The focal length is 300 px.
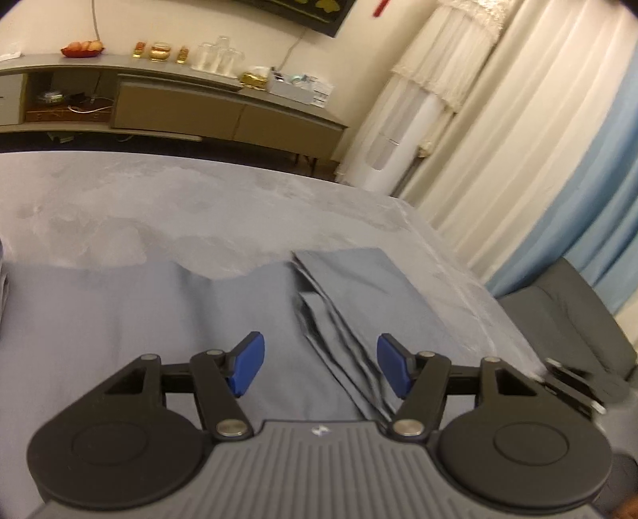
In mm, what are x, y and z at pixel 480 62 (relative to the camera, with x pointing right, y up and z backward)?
(967, 1254, -1245)

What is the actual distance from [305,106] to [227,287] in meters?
1.493

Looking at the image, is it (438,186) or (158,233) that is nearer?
(158,233)

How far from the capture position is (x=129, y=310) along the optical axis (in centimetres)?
18.8

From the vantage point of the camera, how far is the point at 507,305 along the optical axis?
2.852 feet

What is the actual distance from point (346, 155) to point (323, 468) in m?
1.972

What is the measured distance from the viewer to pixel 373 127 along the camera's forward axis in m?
1.640

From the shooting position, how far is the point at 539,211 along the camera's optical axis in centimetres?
122.8

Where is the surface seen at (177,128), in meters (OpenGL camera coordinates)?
(-0.612, 0.617, -1.067)

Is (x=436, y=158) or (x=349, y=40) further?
(x=436, y=158)

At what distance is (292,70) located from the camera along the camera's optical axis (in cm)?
140.9

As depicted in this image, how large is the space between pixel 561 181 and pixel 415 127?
908mm

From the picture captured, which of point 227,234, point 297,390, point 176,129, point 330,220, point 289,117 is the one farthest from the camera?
point 289,117

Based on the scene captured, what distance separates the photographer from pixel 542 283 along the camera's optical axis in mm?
1141

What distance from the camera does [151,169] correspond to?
35.0 centimetres

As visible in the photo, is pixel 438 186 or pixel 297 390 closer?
pixel 297 390

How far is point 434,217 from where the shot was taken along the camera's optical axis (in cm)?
176.5

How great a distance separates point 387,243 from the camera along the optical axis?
0.492 metres

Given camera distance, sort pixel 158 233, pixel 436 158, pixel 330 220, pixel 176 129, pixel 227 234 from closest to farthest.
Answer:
pixel 158 233 → pixel 227 234 → pixel 330 220 → pixel 176 129 → pixel 436 158

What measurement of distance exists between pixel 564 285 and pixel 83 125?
2.285 m

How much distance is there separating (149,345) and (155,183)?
0.248 m

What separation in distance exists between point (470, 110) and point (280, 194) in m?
1.627

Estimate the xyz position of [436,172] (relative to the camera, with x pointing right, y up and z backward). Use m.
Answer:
(0.754, 0.638, -1.731)
